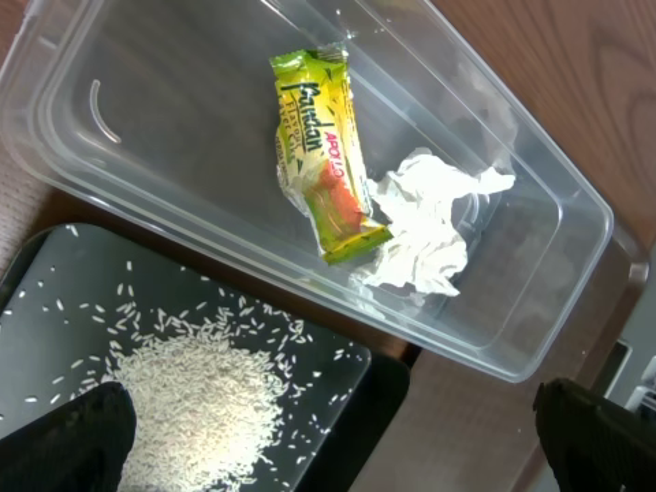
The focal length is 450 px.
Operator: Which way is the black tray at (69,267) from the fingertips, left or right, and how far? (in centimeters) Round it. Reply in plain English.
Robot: The left-right offset of the black tray at (69,267) with respect to the end effector is 14 cm to the left.
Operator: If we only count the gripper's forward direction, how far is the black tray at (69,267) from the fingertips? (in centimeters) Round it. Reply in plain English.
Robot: Ignoring sideways offset, the black tray at (69,267) is ahead of the fingertips along the tool axis by 14 cm.
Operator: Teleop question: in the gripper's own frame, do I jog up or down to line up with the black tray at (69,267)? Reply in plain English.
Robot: For pointing at the black tray at (69,267), the required vertical shift in the gripper's own frame is down.
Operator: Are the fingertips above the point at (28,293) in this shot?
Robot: No.
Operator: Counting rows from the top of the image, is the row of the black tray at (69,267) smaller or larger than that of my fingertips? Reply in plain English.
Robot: The row number is smaller for the black tray at (69,267).
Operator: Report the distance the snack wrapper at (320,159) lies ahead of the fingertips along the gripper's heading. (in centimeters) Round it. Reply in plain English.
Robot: Along the gripper's pointing direction, the snack wrapper at (320,159) lies ahead of the fingertips by 19 cm.
